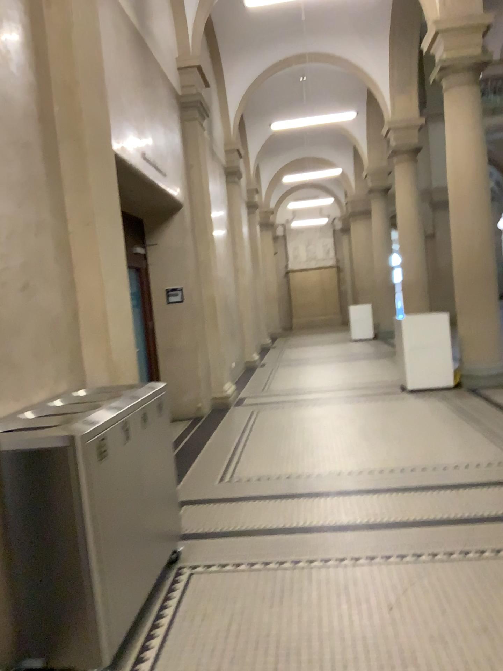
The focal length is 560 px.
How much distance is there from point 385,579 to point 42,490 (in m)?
1.72

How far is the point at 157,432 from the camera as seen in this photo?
2.93 m

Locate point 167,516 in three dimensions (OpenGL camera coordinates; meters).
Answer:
(-0.45, -0.98, -3.01)

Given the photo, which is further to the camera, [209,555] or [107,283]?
[107,283]

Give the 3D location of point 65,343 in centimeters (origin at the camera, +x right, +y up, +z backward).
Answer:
(-109, -6, -327)

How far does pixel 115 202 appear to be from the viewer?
3.73m

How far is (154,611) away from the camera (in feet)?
8.51

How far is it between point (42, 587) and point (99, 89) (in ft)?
10.1

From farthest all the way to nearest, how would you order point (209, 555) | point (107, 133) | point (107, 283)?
point (107, 133) > point (107, 283) > point (209, 555)

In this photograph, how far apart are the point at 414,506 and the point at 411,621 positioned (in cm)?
131

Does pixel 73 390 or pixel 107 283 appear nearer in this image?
pixel 73 390

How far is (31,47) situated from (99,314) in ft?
5.11

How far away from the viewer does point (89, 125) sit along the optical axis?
3641mm

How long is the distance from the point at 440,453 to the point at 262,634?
8.67 ft

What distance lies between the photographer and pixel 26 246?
291cm

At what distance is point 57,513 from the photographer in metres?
2.06

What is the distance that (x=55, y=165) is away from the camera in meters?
3.41

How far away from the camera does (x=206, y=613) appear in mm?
2604

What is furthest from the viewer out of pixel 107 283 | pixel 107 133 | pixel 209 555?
pixel 107 133

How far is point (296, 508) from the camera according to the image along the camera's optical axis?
150 inches

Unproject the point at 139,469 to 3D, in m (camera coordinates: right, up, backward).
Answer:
(-0.53, -0.64, -2.65)

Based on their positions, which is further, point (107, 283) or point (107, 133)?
point (107, 133)

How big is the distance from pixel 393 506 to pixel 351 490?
42 cm
